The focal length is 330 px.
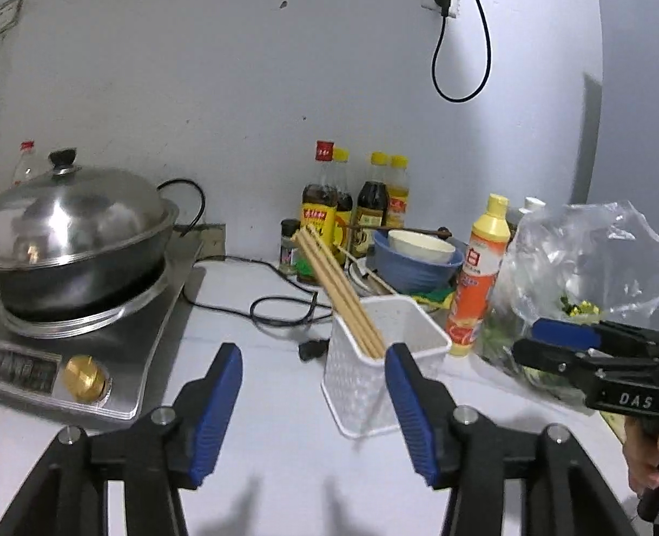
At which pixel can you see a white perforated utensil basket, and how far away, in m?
[373, 391], 0.303 m

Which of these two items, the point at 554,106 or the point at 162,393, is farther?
the point at 554,106

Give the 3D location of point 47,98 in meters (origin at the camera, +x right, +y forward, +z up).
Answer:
(-0.603, 0.450, 0.369)

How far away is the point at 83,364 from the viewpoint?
0.24m

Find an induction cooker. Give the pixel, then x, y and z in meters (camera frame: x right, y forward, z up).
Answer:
(67, 345), at (-0.285, 0.273, -0.087)

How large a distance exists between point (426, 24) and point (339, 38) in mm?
205

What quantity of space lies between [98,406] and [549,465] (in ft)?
1.08

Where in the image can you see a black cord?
(276, 322)

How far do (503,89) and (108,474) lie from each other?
0.91 m

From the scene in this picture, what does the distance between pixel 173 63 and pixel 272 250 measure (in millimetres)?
454

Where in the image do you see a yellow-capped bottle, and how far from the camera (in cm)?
[478, 280], 41.4 cm

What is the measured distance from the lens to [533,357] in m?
0.18

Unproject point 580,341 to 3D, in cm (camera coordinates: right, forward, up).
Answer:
(19.7, 20.1, -5.8)

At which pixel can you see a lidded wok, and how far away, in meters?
(72, 231), 0.278 meters

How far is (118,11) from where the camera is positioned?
0.42 meters

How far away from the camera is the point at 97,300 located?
0.31 metres

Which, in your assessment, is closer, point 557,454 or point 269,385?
point 557,454

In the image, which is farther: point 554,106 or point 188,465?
point 554,106

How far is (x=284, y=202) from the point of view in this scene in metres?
0.68

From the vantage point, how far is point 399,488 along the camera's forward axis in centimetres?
27.1

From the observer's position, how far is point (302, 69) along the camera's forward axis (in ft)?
1.86

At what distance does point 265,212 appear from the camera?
0.68 meters
